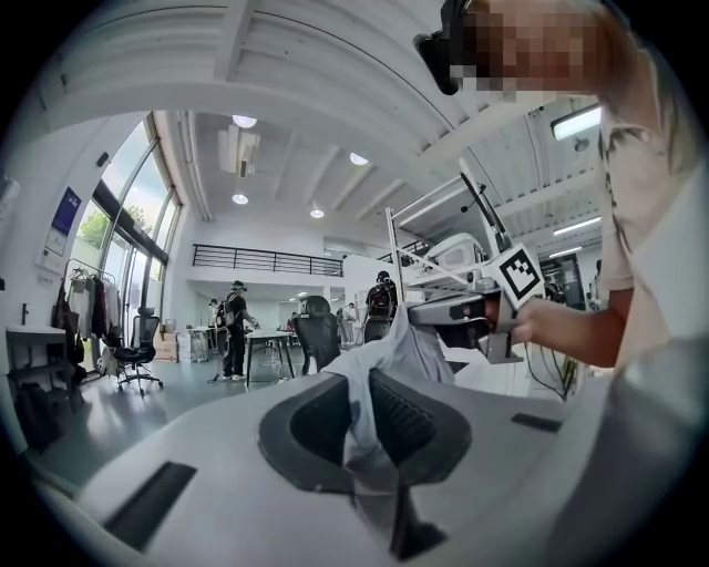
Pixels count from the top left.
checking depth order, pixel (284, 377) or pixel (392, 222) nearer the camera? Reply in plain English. Comparing pixel (284, 377) with pixel (392, 222), the nearer to the camera is pixel (392, 222).
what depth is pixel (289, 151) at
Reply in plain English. Relative to the camera, pixel (289, 151) sits at a depth of 4.13 m.
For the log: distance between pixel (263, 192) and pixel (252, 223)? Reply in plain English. distance from pixel (263, 192) to pixel (252, 223) is roughly 1.34 m
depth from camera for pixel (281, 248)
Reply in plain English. From the lens, pixel (281, 248) is about 6.42 m away.
